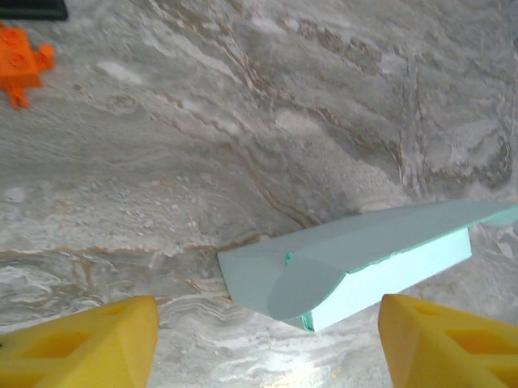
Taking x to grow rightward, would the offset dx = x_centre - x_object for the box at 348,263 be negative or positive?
negative
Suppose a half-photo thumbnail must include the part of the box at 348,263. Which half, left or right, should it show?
right
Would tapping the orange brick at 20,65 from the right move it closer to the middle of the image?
no
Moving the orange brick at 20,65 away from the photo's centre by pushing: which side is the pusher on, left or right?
right
